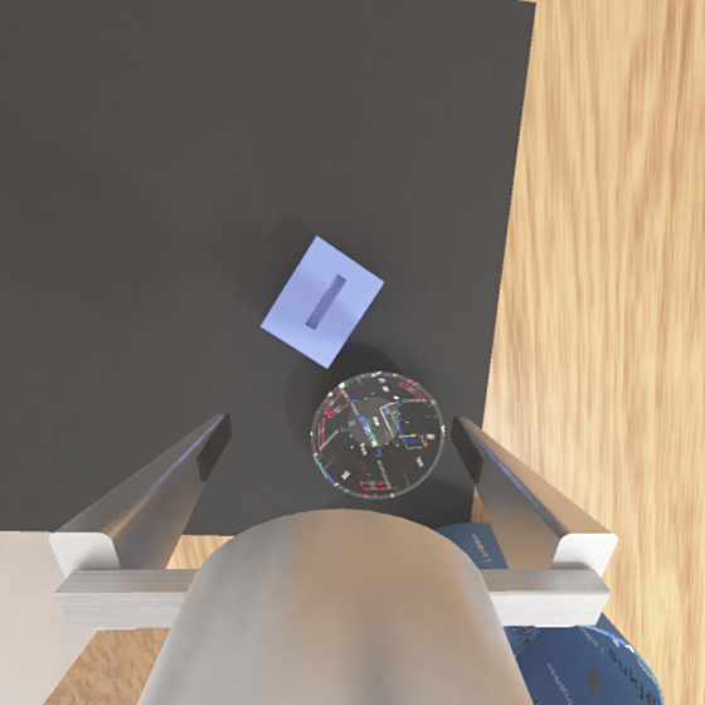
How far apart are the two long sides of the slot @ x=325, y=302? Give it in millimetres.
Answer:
7
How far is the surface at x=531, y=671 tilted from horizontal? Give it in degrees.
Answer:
78
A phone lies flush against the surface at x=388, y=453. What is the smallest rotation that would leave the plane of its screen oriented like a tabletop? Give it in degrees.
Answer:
47
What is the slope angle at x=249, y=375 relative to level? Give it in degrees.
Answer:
0
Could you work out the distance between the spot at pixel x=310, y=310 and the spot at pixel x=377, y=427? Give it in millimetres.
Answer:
105
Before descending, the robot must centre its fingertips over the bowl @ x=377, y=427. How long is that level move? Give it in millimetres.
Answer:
42
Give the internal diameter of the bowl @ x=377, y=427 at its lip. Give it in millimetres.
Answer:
85
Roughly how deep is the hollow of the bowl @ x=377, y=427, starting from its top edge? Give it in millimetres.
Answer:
28
